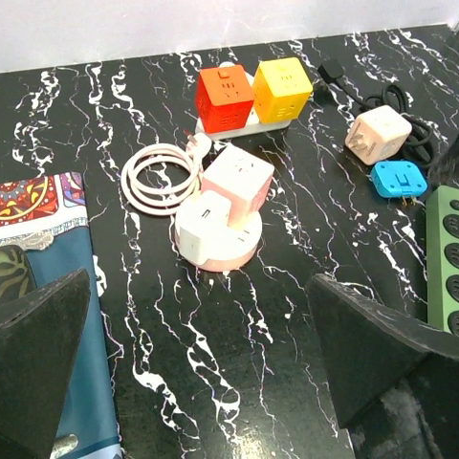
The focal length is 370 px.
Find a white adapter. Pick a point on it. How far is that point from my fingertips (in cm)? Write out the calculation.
Where the fingertips would meet: pixel (200, 281), depth ≈ 14.9 cm
White adapter: pixel (379, 133), depth ≈ 49.7 cm
Forward = object depth − fingertip depth = 49.7 − 14.9 = 34.8 cm
Right of the fingertips ≈ 23.5 cm
Down from the fingertips ≈ -15.3 cm
Distance = √(forward² + right² + down²) = √(34.8² + 23.5² + (-15.3)²) = 44.7 cm
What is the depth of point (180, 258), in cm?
43.1
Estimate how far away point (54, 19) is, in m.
0.556
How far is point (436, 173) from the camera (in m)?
0.343
